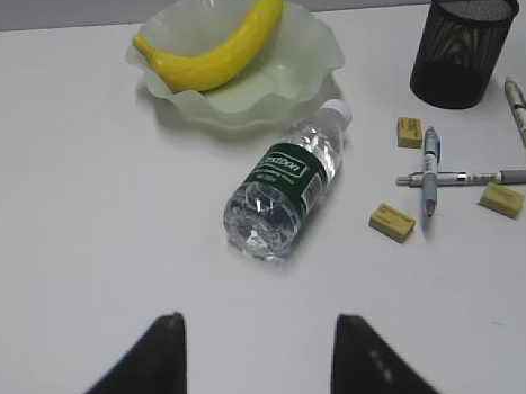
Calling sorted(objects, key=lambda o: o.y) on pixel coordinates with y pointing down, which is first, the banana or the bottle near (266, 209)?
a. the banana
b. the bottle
a.
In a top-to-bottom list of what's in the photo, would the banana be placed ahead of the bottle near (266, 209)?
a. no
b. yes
b.
